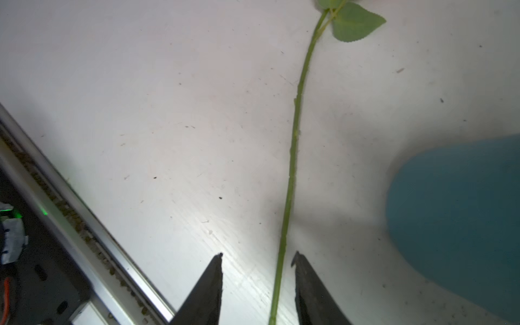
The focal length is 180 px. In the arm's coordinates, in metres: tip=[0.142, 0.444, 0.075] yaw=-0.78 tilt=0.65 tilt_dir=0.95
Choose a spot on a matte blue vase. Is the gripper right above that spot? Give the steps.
Matte blue vase: pixel (454, 202)
Going straight down, the gripper lands at: (266, 235)
Gap right in the picture ≈ 0.104 m
Gap up in the picture ≈ 0.028 m
Picture right, in the arm's axes = (cos(yaw), sin(yaw)) = (cos(-0.78), sin(-0.78)) = (0.711, -0.703)
Picture up, in the arm's axes = (-sin(yaw), cos(yaw)) = (0.703, 0.711)
Move = gap right × picture right + gap up × picture up = 0.104 × (0.711, -0.703) + 0.028 × (0.703, 0.711) = (0.094, -0.053) m
New position = tip + move = (0.142, 0.444) + (0.094, -0.053) = (0.236, 0.391) m
Length of the move = √(0.094² + (-0.053)²) = 0.108 m
Lined up (within 0.02 m)? 0.108 ≥ 0.02, so no
